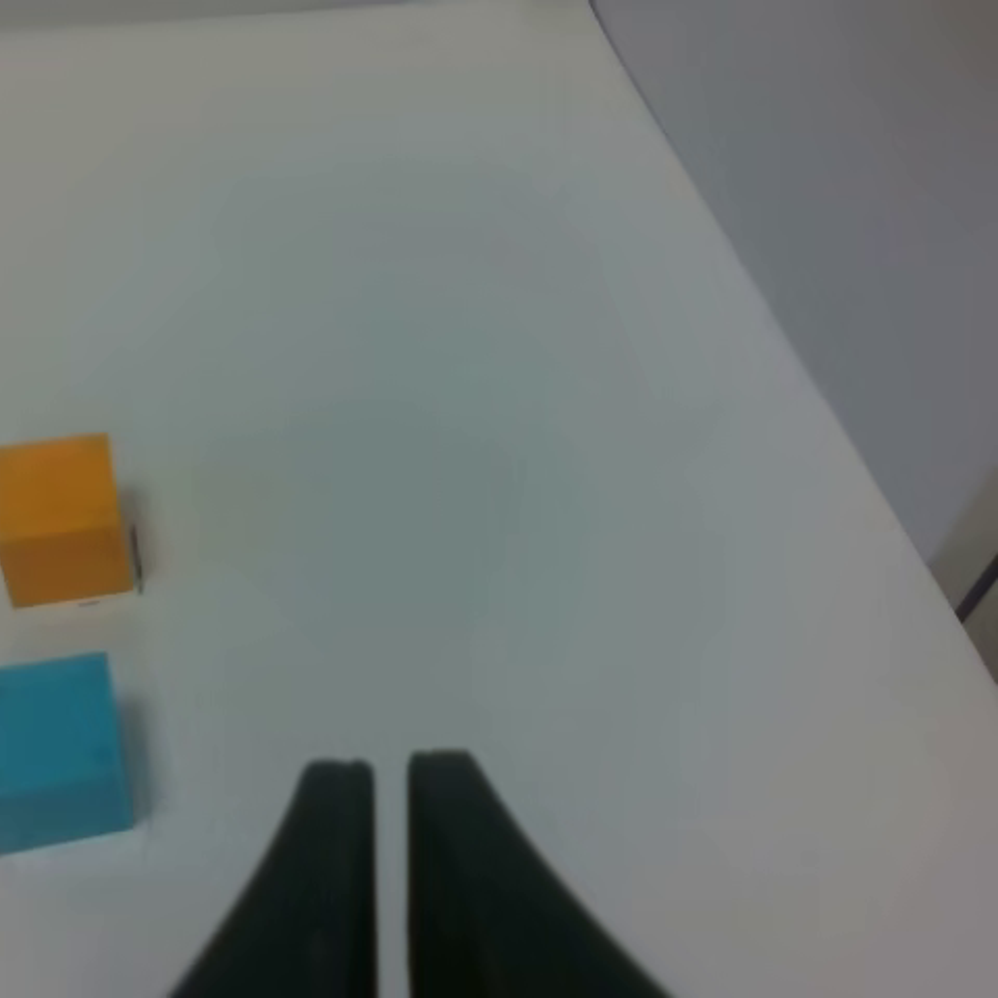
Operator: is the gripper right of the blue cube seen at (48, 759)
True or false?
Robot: true
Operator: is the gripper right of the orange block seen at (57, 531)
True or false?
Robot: true
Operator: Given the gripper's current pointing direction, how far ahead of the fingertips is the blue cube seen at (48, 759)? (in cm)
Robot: Approximately 20.7 centimeters.
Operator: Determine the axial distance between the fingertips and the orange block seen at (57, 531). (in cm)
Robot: Close to 27.8 centimeters.
